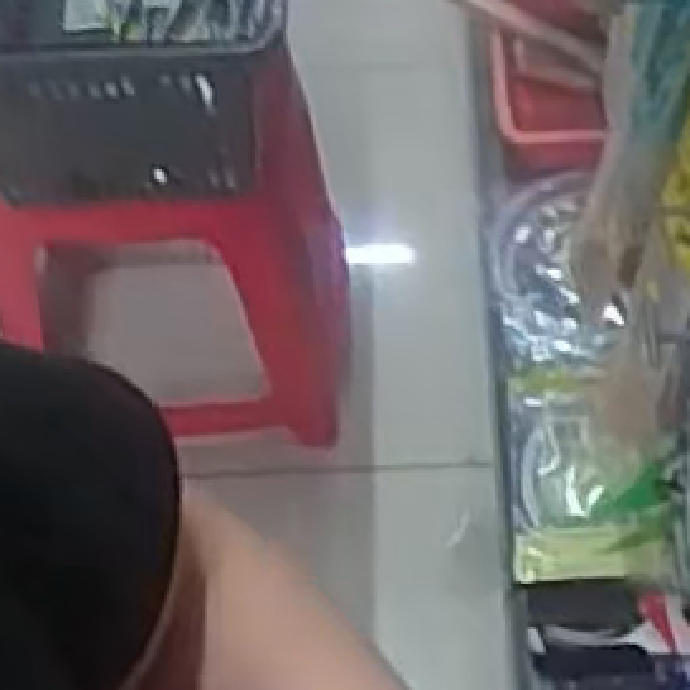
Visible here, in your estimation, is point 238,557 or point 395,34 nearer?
point 238,557

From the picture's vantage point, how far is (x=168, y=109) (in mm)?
1257

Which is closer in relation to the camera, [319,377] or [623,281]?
[623,281]

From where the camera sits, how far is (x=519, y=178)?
5.644 feet

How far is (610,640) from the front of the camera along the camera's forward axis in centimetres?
142.3

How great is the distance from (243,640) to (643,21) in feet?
2.50

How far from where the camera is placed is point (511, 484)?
148.4 centimetres

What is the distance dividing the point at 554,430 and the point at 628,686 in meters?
0.25

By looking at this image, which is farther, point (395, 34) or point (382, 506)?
point (395, 34)

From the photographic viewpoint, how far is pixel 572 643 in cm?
141.5

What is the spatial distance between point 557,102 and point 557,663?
0.68 m

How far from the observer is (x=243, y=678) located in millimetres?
509

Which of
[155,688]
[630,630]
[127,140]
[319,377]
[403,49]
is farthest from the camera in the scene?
[403,49]

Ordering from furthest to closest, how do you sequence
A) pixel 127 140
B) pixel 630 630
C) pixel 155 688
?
pixel 630 630
pixel 127 140
pixel 155 688

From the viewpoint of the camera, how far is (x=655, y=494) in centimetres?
146.5

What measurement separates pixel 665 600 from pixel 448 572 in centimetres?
29.4

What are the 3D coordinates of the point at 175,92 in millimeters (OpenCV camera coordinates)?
(-134, -201, 1244)

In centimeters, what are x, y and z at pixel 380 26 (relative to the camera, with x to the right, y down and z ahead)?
(4.7, -42.9, 208.4)

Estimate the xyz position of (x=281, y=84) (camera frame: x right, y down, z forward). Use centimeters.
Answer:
(-5.2, -21.3, 127.5)

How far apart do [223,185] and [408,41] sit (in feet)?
2.63

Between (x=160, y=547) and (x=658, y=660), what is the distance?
0.99 metres

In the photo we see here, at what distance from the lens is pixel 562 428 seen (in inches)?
59.02

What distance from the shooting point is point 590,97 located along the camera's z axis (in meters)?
1.75
